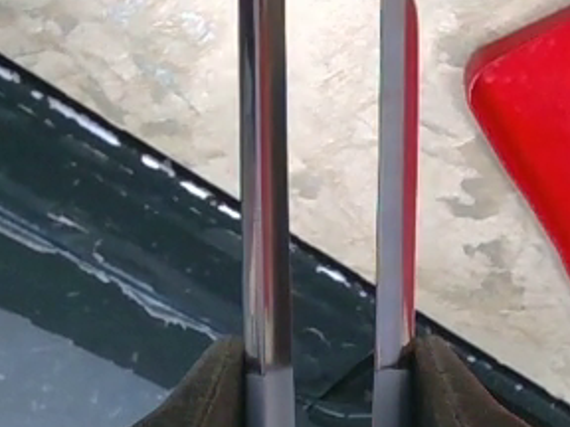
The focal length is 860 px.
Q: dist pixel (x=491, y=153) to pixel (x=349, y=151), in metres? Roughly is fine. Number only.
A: 0.05
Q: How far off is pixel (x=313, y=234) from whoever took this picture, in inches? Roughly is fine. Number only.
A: 14
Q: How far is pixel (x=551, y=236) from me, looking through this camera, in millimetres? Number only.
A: 322
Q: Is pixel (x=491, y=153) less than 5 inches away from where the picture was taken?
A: No.
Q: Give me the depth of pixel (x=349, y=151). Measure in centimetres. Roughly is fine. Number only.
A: 32
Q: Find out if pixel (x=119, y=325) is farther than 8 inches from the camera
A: Yes.
